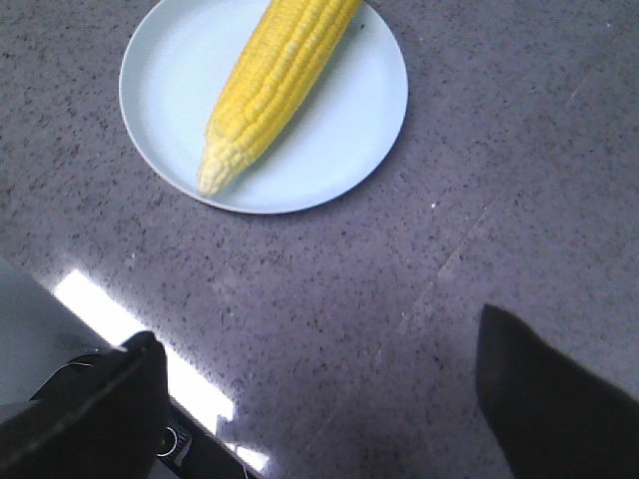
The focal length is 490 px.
**Question:** How far is the spot at pixel <151, 280> away from the spot at pixel <452, 94>? Measure in centimeters.
**Answer:** The 3D distance between the spot at pixel <151, 280> and the spot at pixel <452, 94> comes to 23.9cm.

**Question:** Find the depth of the spot at pixel <451, 170>. Measure in centimeters.
**Answer:** By my estimate, the spot at pixel <451, 170> is 33.2cm from the camera.

**Question:** How much farther from the viewer is the spot at pixel <452, 94> than the spot at pixel <547, 371>? Measure in centimeters.
**Answer:** Behind the spot at pixel <547, 371>, at a greater camera distance, sits the spot at pixel <452, 94>, by 26.1cm.

